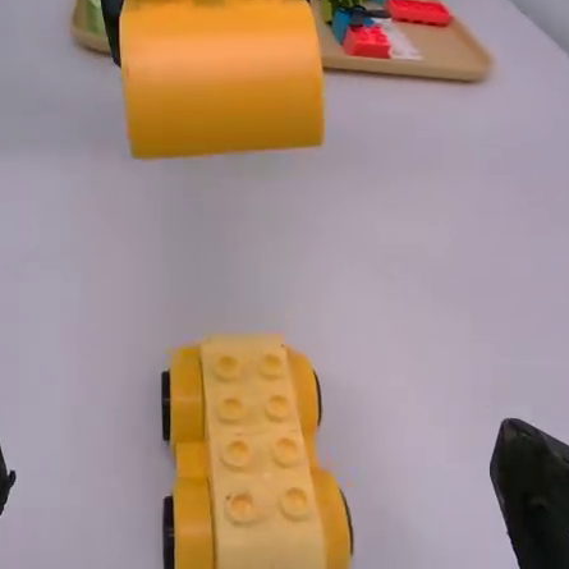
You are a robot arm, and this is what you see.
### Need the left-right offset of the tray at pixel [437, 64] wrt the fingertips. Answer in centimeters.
Best guess: 16.7 centimeters to the right.

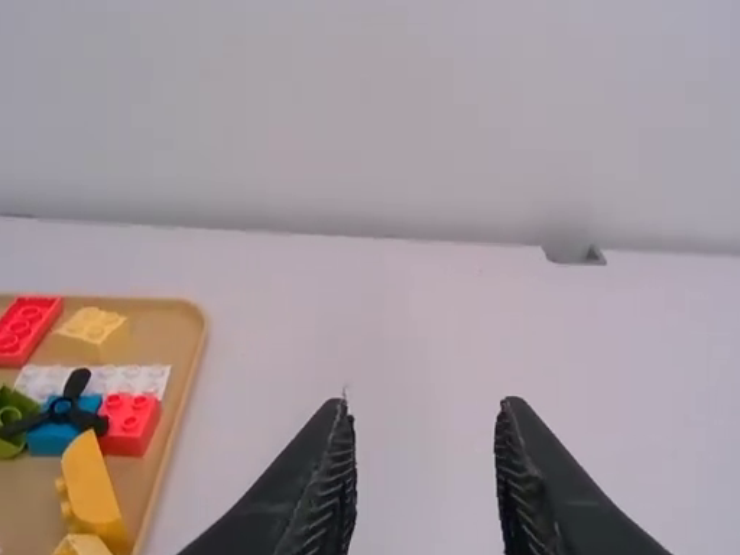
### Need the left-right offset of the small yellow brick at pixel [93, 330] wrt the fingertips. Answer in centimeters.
Best guess: 24.0 centimeters to the left.

